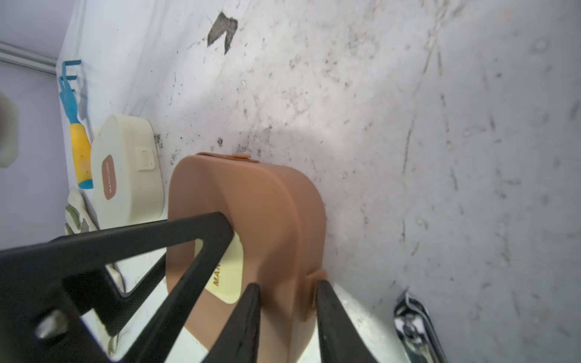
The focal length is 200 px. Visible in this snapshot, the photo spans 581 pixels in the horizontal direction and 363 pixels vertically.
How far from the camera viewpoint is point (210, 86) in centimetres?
15.1

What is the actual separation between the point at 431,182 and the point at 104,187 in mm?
280

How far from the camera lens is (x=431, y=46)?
3.05 inches

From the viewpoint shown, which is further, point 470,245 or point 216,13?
point 216,13

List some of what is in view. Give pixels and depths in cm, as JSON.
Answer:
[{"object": "shiny silver clipper", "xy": [415, 320], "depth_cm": 7.7}]

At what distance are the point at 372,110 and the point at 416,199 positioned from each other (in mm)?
40

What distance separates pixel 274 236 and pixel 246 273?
2.6 centimetres

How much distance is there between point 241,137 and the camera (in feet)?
0.441

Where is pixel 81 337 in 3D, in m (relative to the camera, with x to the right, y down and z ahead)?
(-0.066, 0.047, 0.065)

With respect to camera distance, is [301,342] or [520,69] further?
[301,342]

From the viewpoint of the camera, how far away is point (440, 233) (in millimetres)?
78

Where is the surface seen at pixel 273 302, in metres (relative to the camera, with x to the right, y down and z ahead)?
(-0.006, 0.052, 0.090)

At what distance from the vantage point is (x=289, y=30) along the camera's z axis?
4.41 inches

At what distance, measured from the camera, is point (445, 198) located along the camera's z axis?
7.7 cm

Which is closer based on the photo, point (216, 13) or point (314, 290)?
point (314, 290)

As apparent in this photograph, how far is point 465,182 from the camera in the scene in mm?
73

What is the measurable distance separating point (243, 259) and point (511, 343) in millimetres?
103

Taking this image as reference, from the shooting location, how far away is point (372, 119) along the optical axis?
9.0cm
